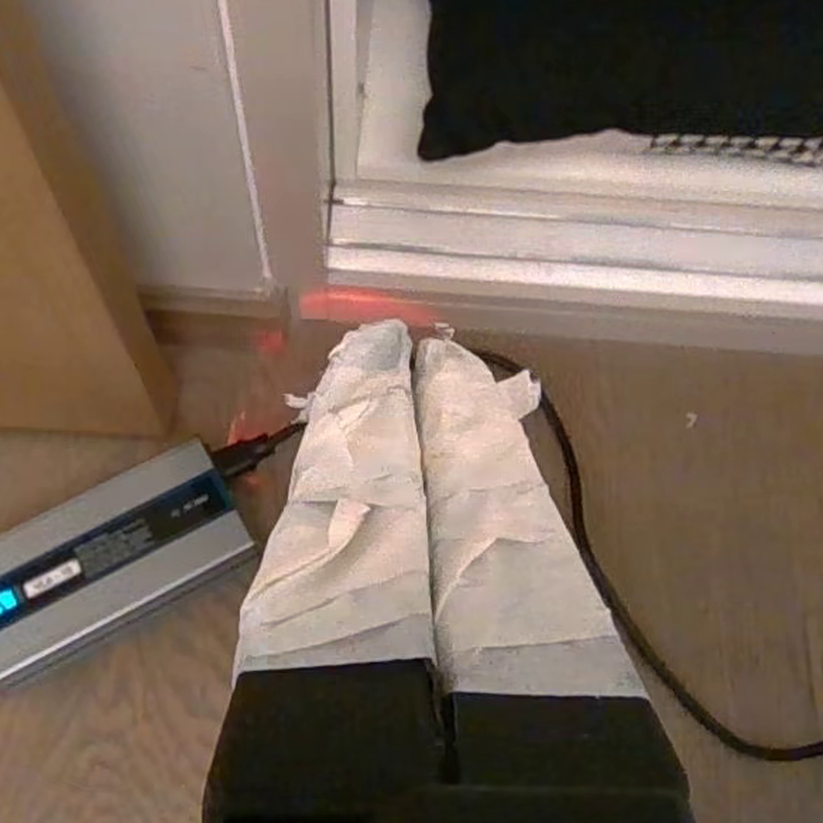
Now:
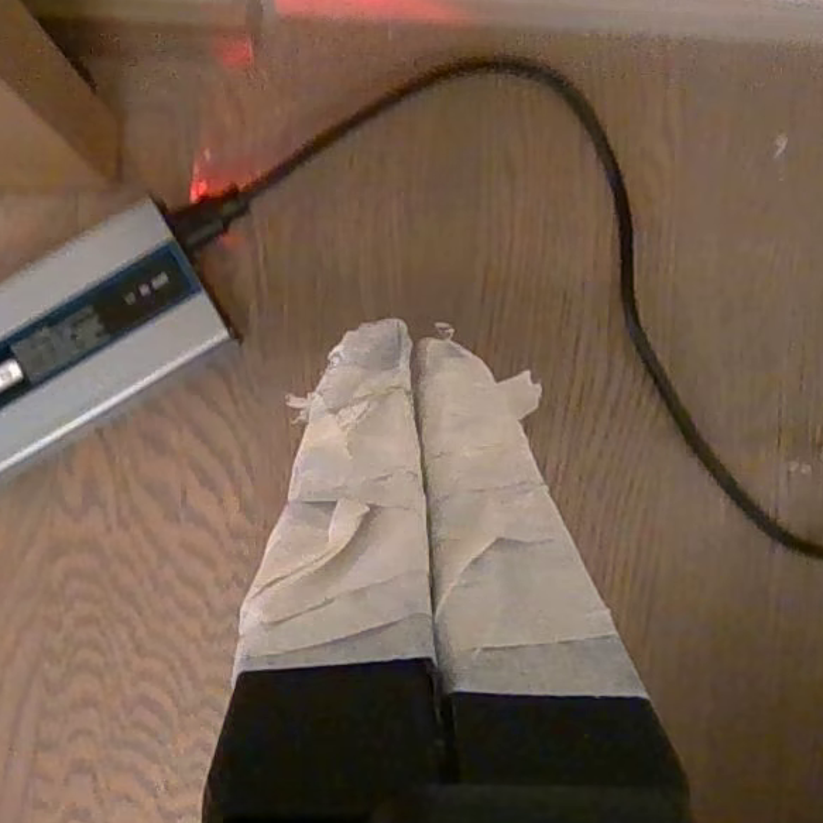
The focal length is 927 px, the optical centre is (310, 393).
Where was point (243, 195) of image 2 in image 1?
[271, 440]
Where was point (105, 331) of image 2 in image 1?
[153, 537]
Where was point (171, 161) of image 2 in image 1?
[213, 421]
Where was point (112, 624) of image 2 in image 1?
[129, 814]
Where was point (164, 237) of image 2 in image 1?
[207, 467]
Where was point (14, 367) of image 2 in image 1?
[75, 565]
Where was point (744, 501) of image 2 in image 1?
[697, 708]
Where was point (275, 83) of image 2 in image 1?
[298, 365]
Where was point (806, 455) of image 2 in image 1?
[746, 668]
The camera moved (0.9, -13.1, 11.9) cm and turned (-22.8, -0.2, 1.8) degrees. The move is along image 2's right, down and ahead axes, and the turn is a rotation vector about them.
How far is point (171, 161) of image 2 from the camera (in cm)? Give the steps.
Match in image 1: (213, 421)
Lens distortion: small
Corrected for the turn = (213, 421) rotated by (22.8, 0.2, -1.8) degrees = (204, 39)
Shift in y = 39 − 161 = -122 px
Pixels from centre = 39 − 393 = -354 px
Depth = (focal length × move down − pixels from centre × move ahead) ÷ shift = (927 × (-13.1) − (-354) × 11.9) ÷ (-122) = (-12143.7 − (-4212.6)) ÷ (-122) = -7931.1 ÷ (-122) = 65.0 cm
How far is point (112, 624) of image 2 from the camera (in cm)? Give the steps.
Match in image 1: (129, 814)
Lens distortion: small
Corrected for the turn = (129, 814) rotated by (22.8, 0.2, -1.8) degrees = (155, 424)
Shift in y = 424 − 624 = -200 px
Pixels from centre = 424 − 393 = 31 px
Depth = (focal length × move down − pixels from centre × move ahead) ÷ shift = (927 × (-13.1) − 31 × 11.9) ÷ (-200) = (-12143.7 − 368.9) ÷ (-200) = -12512.6 ÷ (-200) = 62.6 cm
